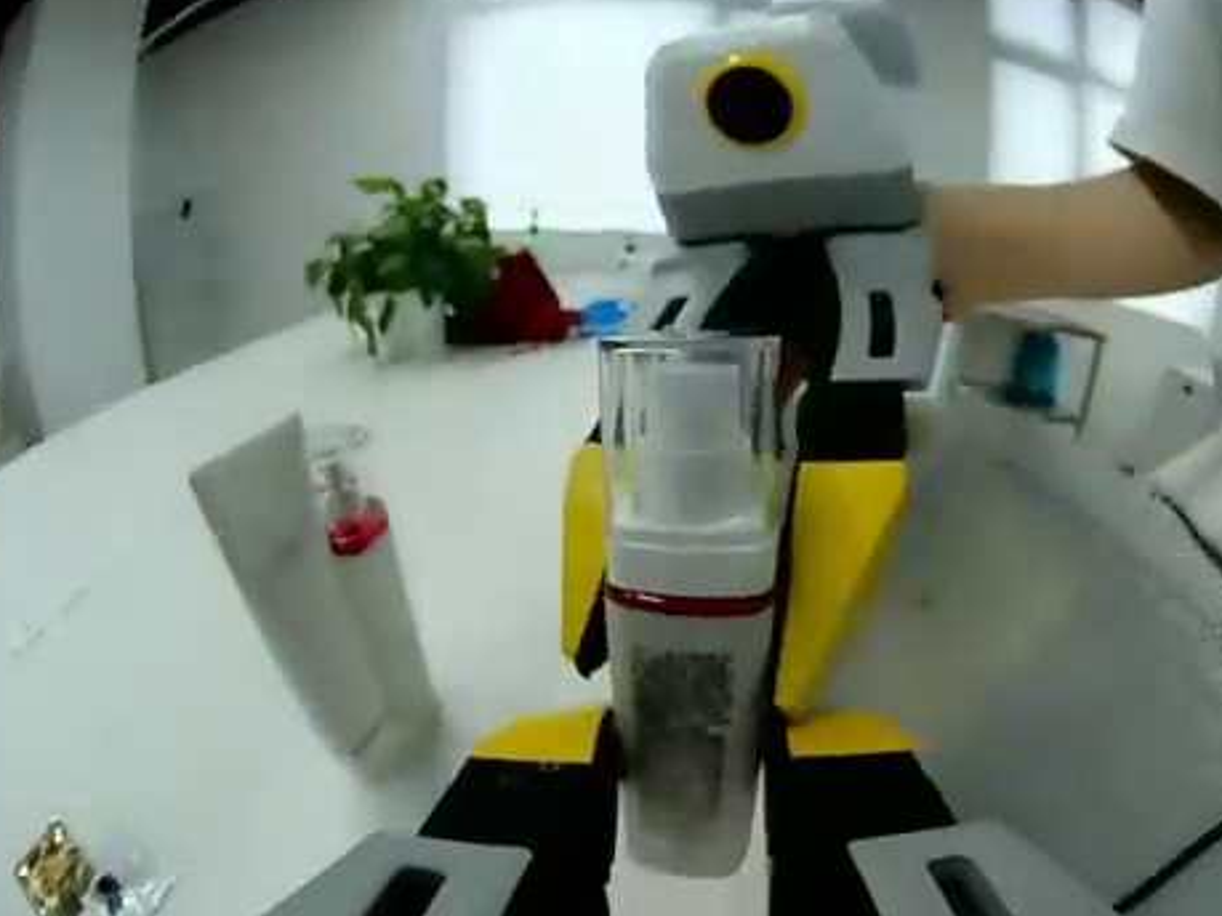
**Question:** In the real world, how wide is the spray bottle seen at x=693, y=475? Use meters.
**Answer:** Somewhere near 0.028 m.

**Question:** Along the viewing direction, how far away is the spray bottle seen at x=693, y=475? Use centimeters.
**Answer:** 8.8 cm or so.

